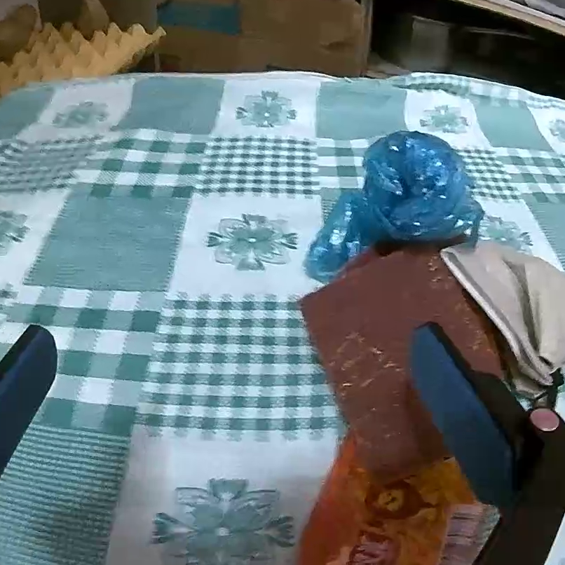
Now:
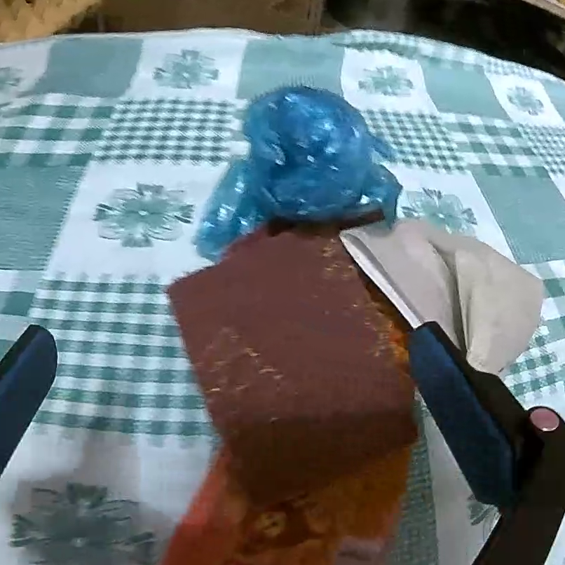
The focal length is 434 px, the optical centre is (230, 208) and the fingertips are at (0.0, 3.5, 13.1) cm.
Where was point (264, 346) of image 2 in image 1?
[387, 346]
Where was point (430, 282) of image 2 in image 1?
[506, 292]
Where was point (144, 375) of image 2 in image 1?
[273, 380]
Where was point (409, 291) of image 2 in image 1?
[494, 299]
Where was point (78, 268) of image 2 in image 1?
[198, 289]
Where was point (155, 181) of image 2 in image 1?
[258, 211]
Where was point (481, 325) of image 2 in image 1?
[547, 327]
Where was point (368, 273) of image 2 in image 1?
[463, 284]
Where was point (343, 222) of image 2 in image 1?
[441, 242]
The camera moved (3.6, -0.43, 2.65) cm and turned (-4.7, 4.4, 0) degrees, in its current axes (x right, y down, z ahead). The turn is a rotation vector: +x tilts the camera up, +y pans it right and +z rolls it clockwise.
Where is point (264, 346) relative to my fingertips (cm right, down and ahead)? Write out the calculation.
In image 1: (387, 346)
Lens distortion: too large to triangulate
Estimated depth ~ 13.0 cm
Right of the camera ~ 1.1 cm
Down from the camera ~ 4.3 cm
Offset = (right, down, depth) - fingertips = (1.1, 4.3, 13.0) - (0.0, 3.5, 13.1) = (1.1, 0.8, -0.1) cm
Between the fingers? yes
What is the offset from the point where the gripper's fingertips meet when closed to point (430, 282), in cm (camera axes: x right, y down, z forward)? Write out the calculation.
In image 1: (506, 292)
Lens distortion: too large to triangulate
Estimated depth ~ 14.5 cm
Right of the camera ~ 7.3 cm
Down from the camera ~ 2.7 cm
Offset = (right, down, depth) - fingertips = (7.3, 2.7, 14.5) - (0.0, 3.5, 13.1) = (7.3, -0.8, 1.4) cm
Between the fingers? no
